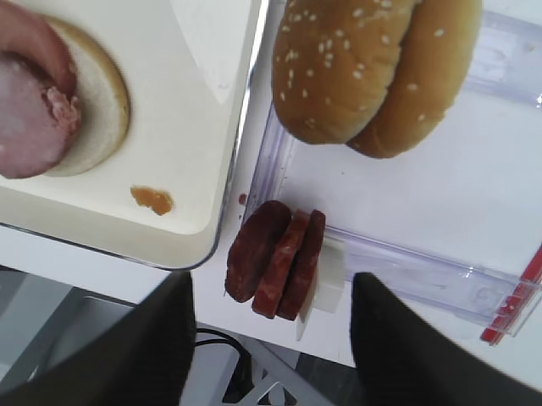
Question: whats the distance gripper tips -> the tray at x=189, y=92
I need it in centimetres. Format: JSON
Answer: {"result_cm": 14.0}

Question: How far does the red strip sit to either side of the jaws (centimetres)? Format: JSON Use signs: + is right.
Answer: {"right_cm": 14.9}

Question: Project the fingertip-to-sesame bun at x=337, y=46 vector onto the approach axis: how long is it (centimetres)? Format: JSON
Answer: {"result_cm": 2.8}

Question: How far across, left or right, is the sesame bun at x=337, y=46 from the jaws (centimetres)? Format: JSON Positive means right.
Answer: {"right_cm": 1.9}

